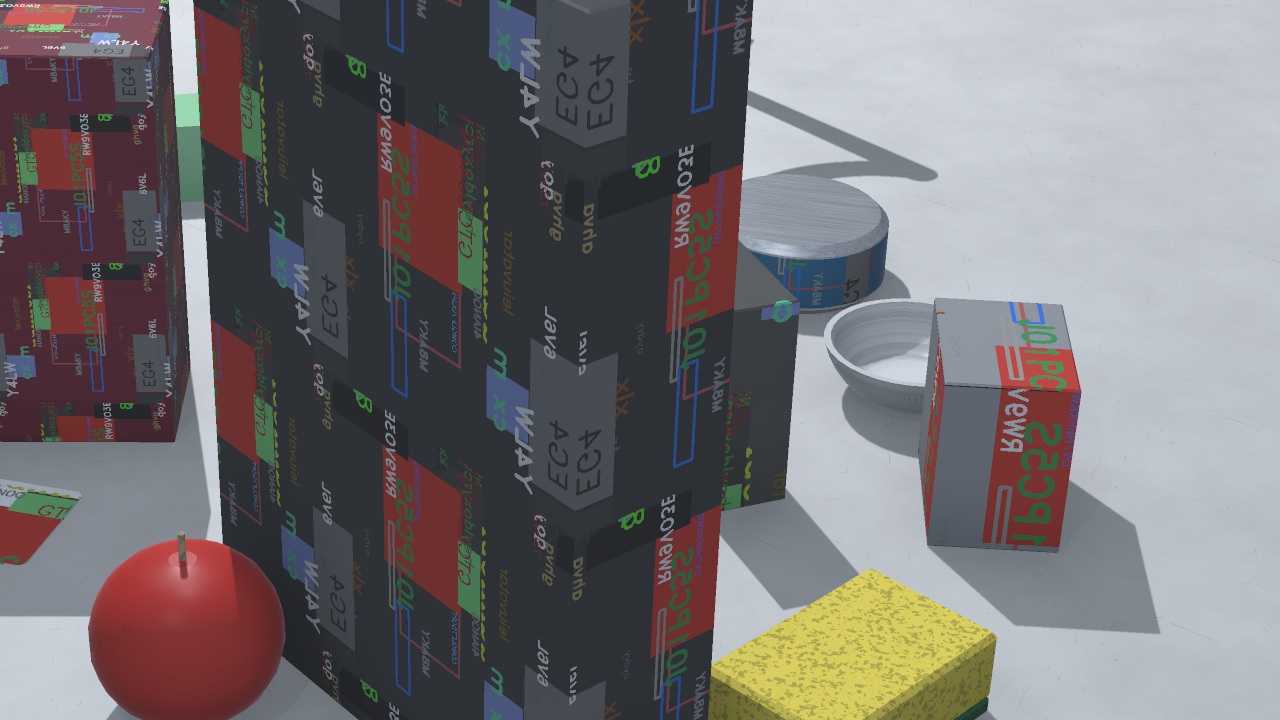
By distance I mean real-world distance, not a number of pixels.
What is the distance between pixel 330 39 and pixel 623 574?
0.182m

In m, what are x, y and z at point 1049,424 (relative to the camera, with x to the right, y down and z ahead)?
(0.155, 0.024, 0.929)

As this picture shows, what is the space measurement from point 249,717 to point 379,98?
24.5 centimetres

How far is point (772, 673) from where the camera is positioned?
82.5 centimetres

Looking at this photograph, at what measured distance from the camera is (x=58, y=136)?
3.070 ft

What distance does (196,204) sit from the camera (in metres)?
1.201

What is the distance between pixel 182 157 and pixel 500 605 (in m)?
0.504

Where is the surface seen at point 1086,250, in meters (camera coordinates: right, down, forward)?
(0.217, -0.053, 1.193)

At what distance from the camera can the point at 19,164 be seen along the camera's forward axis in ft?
3.086

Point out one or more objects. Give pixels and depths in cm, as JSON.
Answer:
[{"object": "box", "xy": [997, 425], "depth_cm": 93.0}]

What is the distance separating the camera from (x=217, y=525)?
0.953 m

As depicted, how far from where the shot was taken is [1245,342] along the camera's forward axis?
1.116 m

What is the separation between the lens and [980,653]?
0.845 metres

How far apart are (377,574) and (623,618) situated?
4.13 inches

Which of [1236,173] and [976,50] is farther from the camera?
[976,50]

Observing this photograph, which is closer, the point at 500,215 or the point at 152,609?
the point at 500,215

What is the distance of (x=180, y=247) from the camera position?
1019 mm

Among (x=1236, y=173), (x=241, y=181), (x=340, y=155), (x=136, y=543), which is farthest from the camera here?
(x=1236, y=173)
